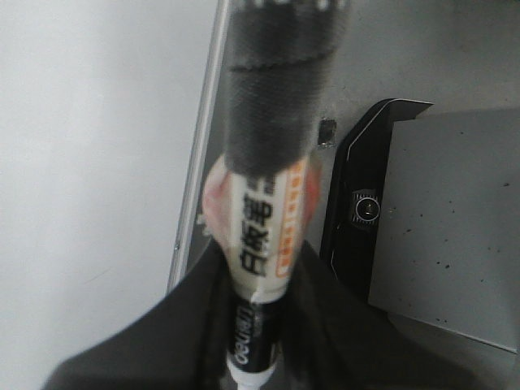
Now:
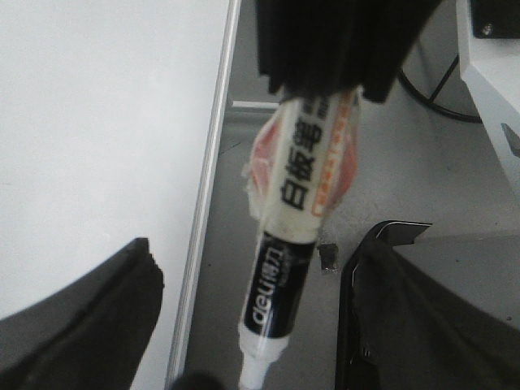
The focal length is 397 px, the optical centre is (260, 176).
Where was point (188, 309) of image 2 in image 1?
[201, 152]
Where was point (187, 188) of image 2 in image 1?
[199, 21]
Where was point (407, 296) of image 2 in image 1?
on the gripper
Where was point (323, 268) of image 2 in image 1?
[320, 143]
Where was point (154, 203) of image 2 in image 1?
[165, 33]
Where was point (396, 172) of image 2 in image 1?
[407, 48]
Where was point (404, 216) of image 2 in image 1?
[408, 93]
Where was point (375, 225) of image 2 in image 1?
[378, 102]
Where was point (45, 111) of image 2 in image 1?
out of view
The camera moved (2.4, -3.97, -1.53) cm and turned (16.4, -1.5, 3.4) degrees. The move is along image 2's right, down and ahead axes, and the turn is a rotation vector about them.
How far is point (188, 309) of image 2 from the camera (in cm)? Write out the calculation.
In image 1: (201, 152)
Lens distortion: small
Corrected for the turn = (201, 152) rotated by (-16.4, 1.5, -3.4) degrees = (212, 270)
Shift in y = 270 − 309 = -39 px
Pixels from centre = 270 − 176 = 94 px
Depth = (focal length × move down − pixels from centre × move ahead) ÷ shift = (397 × (-3.97) − 94 × (-1.53)) ÷ (-39) = (-1576.09 − (-143.82)) ÷ (-39) = -1432.27 ÷ (-39) = 36.7 cm
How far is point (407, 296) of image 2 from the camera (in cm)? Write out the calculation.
In image 1: it moves with the camera, so can't triangulate
Estimated depth ≈ 8.8 cm
